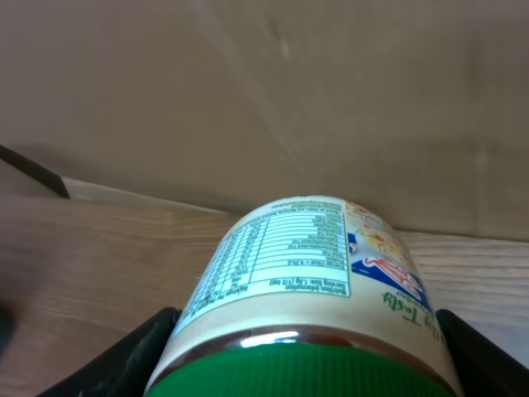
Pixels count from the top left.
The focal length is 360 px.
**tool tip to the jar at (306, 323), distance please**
About 1.3 in.

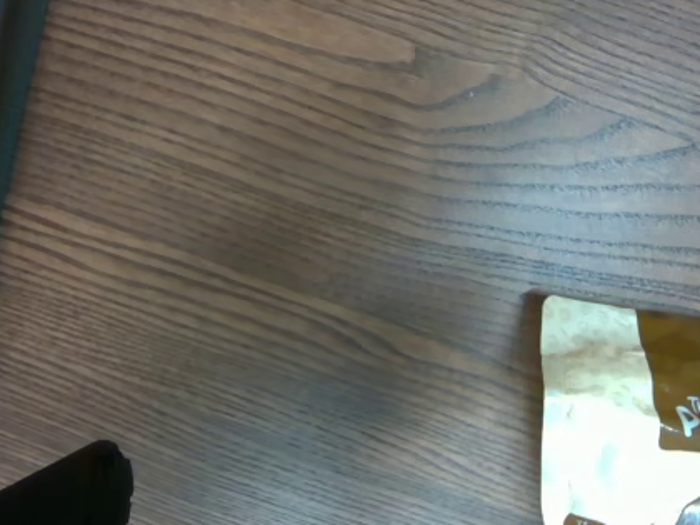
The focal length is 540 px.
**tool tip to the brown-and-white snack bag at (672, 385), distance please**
About 7.4 in.

